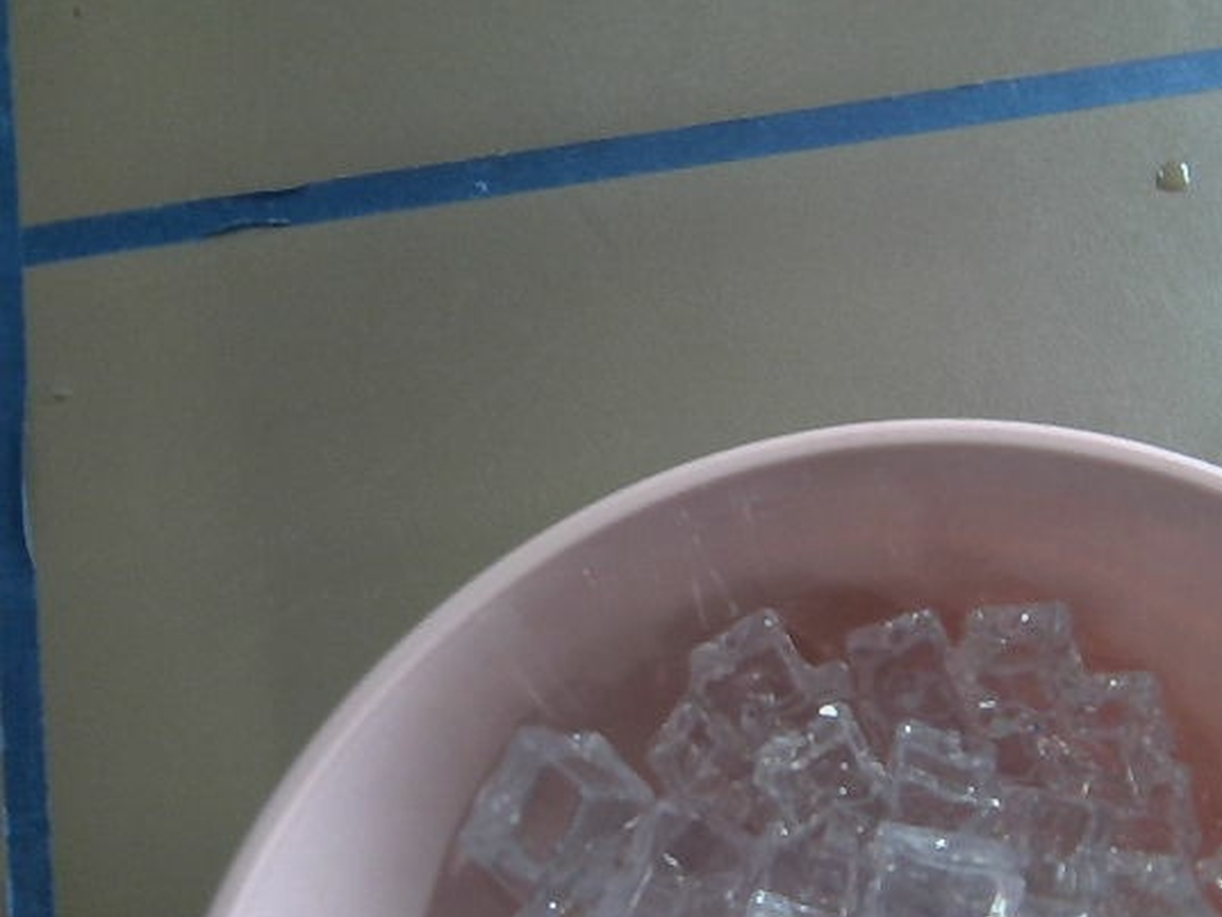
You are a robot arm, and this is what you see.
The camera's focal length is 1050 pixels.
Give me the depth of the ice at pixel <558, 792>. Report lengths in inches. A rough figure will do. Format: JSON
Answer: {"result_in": 7}
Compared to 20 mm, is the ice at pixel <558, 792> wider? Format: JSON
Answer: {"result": true}
